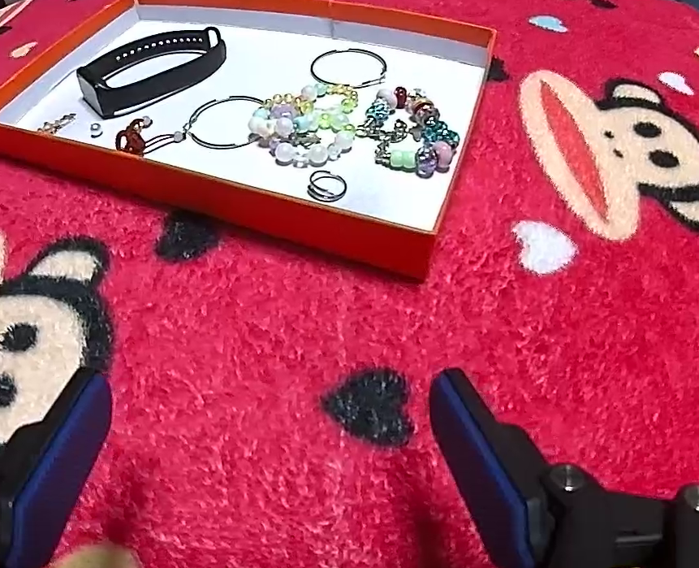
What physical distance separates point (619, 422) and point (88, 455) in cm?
17.1

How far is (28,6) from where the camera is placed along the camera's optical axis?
47.7 centimetres

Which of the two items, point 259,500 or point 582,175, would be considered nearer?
point 259,500

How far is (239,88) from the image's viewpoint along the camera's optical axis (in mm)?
291

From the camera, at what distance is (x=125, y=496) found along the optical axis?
0.481 ft

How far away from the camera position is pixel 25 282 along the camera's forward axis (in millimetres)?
202

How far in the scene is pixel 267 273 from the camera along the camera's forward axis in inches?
8.22

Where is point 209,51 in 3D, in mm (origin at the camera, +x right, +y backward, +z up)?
(-97, -318, 166)

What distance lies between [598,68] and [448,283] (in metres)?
0.230

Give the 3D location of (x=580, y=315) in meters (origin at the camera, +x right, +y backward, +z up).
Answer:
(0.097, -0.192, -0.014)

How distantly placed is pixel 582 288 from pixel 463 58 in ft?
0.612

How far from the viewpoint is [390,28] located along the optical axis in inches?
12.15

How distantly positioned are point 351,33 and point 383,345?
238 millimetres

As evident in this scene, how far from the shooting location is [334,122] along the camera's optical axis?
0.263 meters

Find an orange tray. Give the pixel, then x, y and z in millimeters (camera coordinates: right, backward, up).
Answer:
(209, 195), at (-61, -209, 39)

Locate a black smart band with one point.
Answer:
[153, 71]

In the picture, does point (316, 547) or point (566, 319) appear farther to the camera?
point (566, 319)

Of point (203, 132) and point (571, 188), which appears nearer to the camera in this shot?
point (571, 188)

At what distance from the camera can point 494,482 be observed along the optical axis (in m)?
0.083

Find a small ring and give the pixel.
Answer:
(327, 187)
